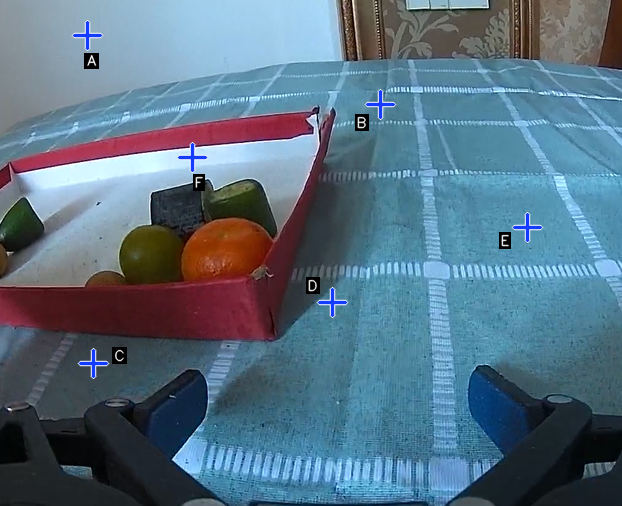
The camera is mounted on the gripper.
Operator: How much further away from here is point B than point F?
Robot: By about 8 cm.
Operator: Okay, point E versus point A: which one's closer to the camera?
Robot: Point E, by the look of it.
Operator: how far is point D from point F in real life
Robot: About 20 cm apart.
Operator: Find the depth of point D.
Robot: The camera is 21 cm from point D.
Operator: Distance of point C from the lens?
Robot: Around 19 cm.
